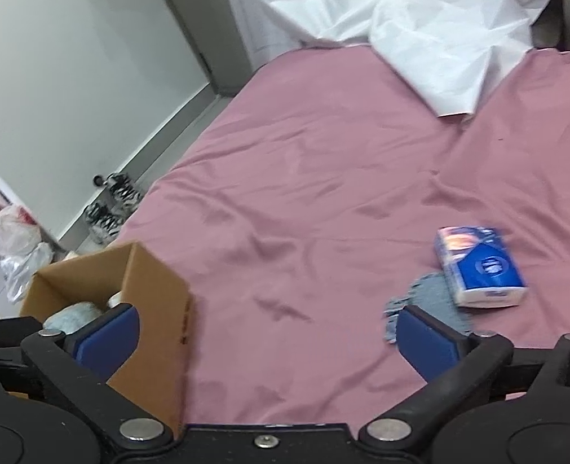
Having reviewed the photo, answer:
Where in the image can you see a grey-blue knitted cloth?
[424,301]

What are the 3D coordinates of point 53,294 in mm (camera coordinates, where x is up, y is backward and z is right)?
(-71, -400, -246)

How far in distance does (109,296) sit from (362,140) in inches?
12.59

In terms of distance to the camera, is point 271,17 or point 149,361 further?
point 271,17

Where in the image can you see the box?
(148,319)

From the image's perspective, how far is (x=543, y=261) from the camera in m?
0.28

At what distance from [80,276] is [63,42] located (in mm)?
1178

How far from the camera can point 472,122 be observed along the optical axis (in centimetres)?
39.2

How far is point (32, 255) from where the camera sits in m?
1.27

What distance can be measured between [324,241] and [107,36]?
1.33 meters

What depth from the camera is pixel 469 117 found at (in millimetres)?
403

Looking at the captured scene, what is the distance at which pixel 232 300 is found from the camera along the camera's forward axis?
1.266 feet

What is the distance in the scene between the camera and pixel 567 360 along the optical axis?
7.5 cm

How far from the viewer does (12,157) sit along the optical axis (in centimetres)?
115.3

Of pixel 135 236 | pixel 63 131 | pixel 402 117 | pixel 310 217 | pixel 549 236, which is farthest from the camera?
pixel 63 131

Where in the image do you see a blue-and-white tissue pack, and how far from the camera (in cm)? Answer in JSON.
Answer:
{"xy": [481, 266], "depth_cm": 27.2}

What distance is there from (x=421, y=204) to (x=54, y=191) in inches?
51.61

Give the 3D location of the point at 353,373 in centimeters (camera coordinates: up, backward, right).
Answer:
(-10.2, -29.0, 5.0)

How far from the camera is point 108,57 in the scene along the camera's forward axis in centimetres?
132.6

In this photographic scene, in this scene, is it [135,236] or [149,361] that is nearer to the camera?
[149,361]
